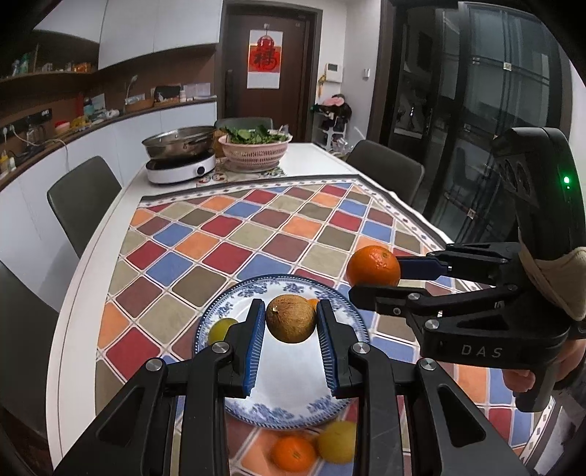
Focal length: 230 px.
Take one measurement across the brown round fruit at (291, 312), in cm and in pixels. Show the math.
Physical size ≈ 2.6 cm
Edges: (288, 343), (293, 294)
Size in pixels = √((293 - 288)² + (343 - 294)²) = 49 px
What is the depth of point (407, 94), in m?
1.878
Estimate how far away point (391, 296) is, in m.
0.122
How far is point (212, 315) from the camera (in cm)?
27.5
